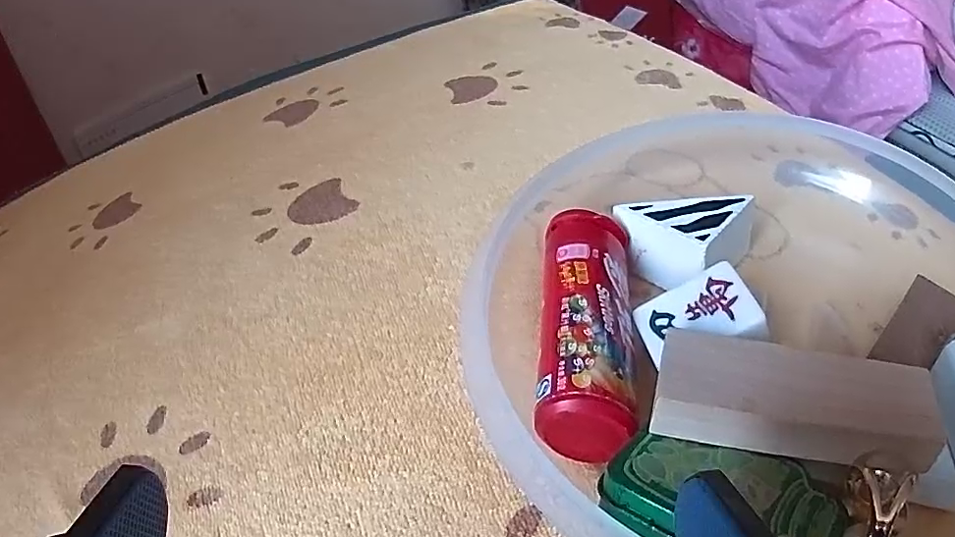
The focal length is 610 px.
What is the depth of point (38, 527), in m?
0.198
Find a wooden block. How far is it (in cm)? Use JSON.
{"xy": [736, 393], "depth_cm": 14.3}
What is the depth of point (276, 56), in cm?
152.9
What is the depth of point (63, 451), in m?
0.226
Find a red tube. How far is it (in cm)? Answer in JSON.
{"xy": [583, 419], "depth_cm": 15.9}
